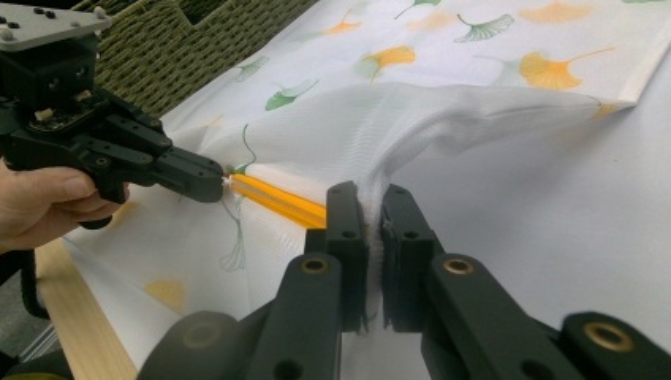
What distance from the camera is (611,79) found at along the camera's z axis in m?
0.226

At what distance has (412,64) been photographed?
319mm

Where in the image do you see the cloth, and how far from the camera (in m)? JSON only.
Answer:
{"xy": [475, 119], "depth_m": 0.139}

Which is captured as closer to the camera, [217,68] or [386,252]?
[386,252]

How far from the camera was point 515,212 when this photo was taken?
0.190 m

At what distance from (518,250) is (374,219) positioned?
0.117m

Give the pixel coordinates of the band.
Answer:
(277,203)

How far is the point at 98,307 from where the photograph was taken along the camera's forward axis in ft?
0.887

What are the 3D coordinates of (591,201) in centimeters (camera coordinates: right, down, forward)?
(13.5, 0.6, 17.9)

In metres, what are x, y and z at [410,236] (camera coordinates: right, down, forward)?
(0.018, 0.011, 0.082)

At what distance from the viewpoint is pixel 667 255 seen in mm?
152

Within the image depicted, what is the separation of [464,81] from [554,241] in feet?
0.506

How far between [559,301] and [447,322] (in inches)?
5.03

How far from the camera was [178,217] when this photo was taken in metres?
0.288

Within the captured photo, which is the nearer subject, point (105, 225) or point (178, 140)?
point (105, 225)

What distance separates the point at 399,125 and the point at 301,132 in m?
0.070

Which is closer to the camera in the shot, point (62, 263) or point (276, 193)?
point (276, 193)

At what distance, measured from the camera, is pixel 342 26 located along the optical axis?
423 millimetres

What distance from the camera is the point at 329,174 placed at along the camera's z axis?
166mm
